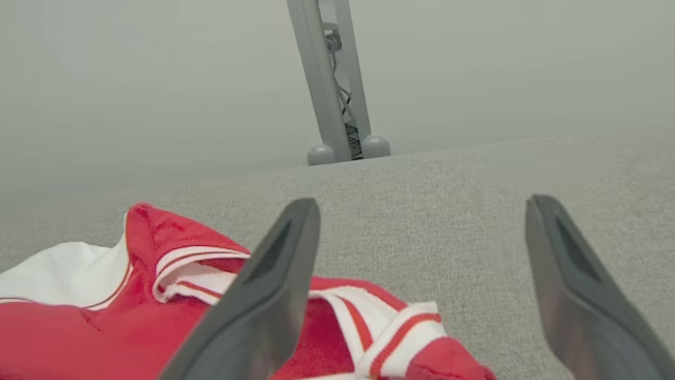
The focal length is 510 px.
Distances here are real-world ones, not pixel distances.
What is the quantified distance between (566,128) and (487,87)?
0.438 feet

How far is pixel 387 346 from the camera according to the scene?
14.8 centimetres

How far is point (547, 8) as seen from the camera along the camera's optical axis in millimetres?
599

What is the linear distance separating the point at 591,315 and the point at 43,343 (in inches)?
8.47

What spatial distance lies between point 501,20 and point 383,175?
34.1 cm

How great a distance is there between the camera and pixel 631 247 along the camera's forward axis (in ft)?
0.897

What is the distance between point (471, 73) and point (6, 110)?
0.606m

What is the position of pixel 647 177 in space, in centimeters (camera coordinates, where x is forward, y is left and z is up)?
(33.0, -21.5, 0.8)

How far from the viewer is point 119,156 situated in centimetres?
75.3

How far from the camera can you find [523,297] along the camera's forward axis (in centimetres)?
25.6

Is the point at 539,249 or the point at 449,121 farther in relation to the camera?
the point at 449,121

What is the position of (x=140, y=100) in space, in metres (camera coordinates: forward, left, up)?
(0.705, 0.252, 0.117)

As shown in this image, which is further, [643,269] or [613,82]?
[613,82]

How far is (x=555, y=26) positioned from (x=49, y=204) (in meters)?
0.574

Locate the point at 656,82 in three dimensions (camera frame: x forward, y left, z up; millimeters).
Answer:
(637, -432, 146)

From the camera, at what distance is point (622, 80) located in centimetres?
64.0

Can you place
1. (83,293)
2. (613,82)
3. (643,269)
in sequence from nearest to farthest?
1. (643,269)
2. (83,293)
3. (613,82)

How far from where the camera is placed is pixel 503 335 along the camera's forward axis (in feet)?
0.782

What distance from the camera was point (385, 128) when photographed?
0.717m

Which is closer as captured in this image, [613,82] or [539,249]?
[539,249]

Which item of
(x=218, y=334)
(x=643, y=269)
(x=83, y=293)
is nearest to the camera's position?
(x=218, y=334)

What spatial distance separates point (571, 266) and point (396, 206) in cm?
27.1

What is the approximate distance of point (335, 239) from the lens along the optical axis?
0.329m
